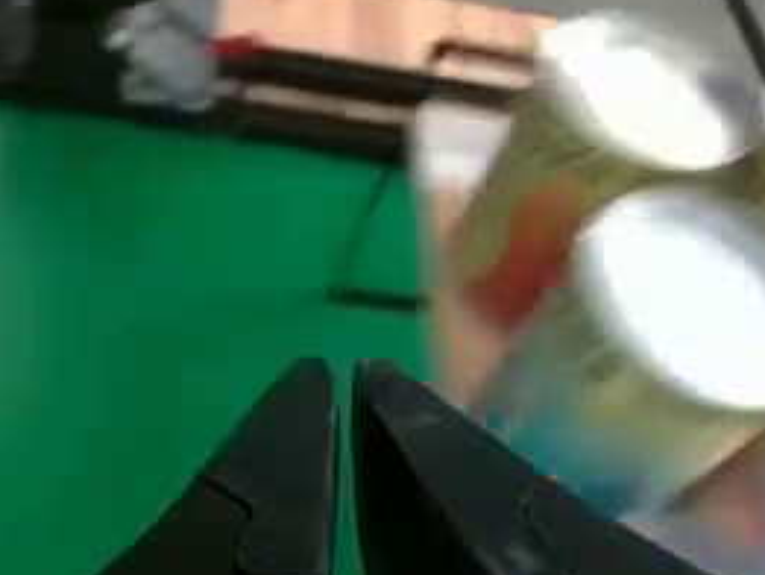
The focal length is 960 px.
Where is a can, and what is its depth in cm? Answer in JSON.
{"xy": [637, 115], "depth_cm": 27.3}
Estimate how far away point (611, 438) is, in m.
0.242
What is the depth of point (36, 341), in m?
0.477
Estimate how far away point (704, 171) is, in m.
0.263
